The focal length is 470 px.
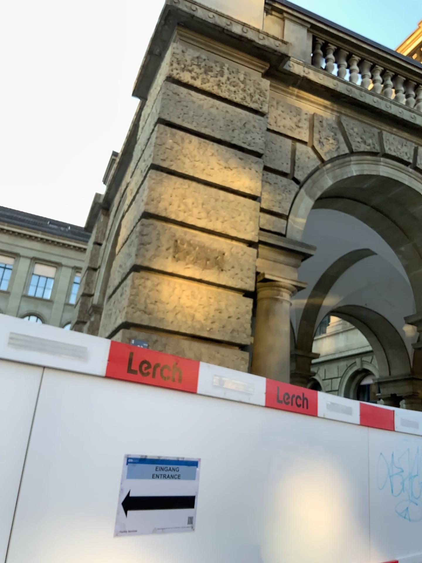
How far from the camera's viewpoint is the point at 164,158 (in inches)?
176

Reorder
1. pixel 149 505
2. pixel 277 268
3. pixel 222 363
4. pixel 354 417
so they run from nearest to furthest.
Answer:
pixel 149 505, pixel 354 417, pixel 222 363, pixel 277 268

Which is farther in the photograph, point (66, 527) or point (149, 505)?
point (149, 505)

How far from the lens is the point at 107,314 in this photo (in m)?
4.22

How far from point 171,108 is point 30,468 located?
3.87 metres

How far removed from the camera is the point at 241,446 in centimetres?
237

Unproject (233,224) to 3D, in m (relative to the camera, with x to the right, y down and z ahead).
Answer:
(0.22, -0.49, 4.53)

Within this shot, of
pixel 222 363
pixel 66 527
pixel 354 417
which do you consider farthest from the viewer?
pixel 222 363

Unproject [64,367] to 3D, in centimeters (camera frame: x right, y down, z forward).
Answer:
(-55, 34, 177)

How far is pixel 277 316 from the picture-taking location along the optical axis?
4680 mm

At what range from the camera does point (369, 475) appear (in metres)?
3.18

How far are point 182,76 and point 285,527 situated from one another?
4.14 m

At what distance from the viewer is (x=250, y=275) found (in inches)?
175

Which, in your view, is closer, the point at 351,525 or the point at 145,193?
the point at 351,525

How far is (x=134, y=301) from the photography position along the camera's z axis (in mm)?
4012

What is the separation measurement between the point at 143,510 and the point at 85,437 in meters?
0.40

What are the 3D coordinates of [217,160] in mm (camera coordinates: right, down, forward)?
(74, -1141, 4688)

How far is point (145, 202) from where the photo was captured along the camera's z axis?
4.29 metres

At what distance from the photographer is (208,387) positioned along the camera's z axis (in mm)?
2266

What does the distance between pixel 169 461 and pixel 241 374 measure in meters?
0.62

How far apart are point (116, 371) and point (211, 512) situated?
0.82 m

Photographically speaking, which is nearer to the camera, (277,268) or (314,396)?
(314,396)

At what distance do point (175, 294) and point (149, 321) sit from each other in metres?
0.34
